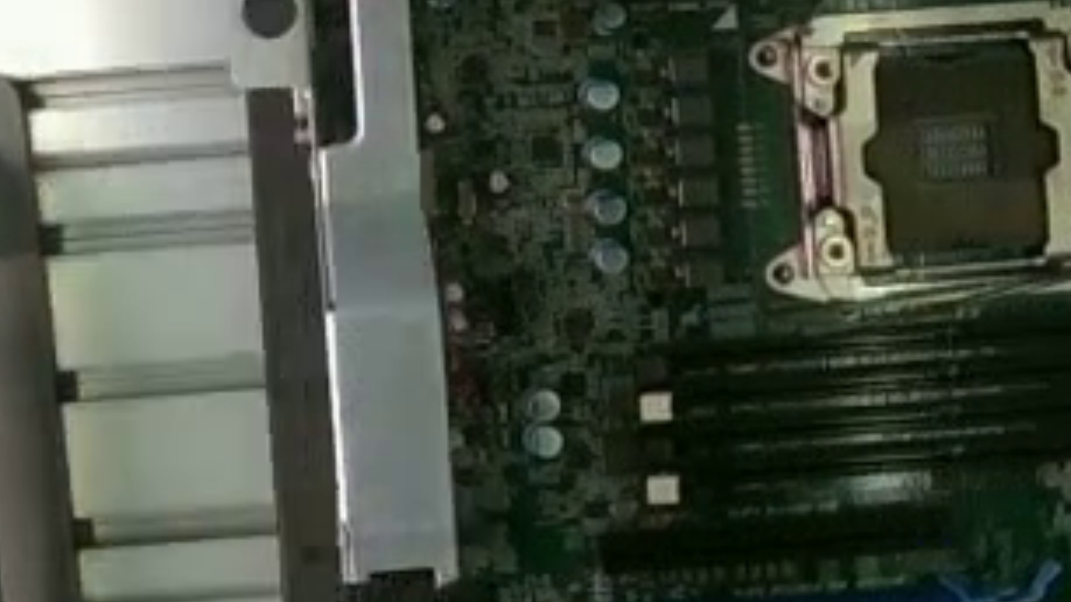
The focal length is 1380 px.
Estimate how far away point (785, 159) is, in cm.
35.5
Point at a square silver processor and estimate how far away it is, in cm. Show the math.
Pixel: (953, 127)
Endpoints: (941, 9), (961, 296)
Size in pixels = √((961 − 941)² + (296 − 9)²) = 288 px
Physical size ≈ 7.4 cm
Depth = focal length × physical size / size in pixels = 1380 × 7.4 / 288 = 35.5 cm
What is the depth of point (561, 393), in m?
0.352
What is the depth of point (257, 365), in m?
0.372
